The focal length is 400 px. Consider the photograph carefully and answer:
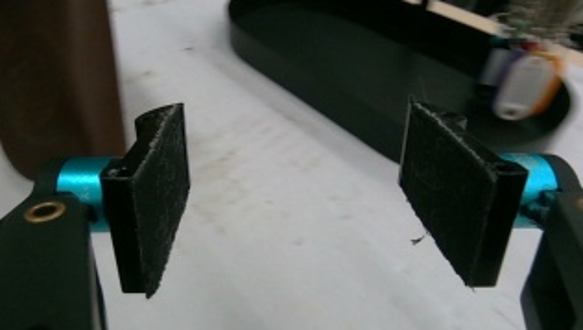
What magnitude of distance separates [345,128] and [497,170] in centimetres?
21.0

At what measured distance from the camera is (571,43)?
68.88 inches

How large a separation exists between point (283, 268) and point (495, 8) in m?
1.656

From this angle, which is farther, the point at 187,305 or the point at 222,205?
the point at 222,205

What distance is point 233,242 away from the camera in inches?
8.47

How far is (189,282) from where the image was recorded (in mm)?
197

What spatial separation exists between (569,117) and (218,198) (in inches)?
8.77

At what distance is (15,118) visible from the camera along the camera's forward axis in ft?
0.690

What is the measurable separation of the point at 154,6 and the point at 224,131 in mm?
229

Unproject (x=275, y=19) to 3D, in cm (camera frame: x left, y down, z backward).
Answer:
(1.6, -14.8, -40.4)

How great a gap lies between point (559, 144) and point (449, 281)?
5.92 inches

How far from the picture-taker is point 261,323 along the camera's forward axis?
0.185 m

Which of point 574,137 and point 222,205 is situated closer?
point 222,205

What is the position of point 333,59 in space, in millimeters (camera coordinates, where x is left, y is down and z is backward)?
(-36, -92, -353)

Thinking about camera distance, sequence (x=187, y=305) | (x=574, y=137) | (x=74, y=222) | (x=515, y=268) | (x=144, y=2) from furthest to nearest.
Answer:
1. (x=144, y=2)
2. (x=574, y=137)
3. (x=515, y=268)
4. (x=187, y=305)
5. (x=74, y=222)

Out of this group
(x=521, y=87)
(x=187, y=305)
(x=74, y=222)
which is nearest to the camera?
(x=74, y=222)

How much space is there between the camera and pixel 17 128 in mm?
212

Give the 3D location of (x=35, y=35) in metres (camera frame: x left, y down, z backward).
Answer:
(0.129, -0.065, -0.192)

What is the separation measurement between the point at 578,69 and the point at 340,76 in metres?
0.210

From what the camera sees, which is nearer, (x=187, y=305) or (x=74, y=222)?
(x=74, y=222)

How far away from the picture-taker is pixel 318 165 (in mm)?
260

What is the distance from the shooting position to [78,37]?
0.634ft

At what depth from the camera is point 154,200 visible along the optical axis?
3.20 inches
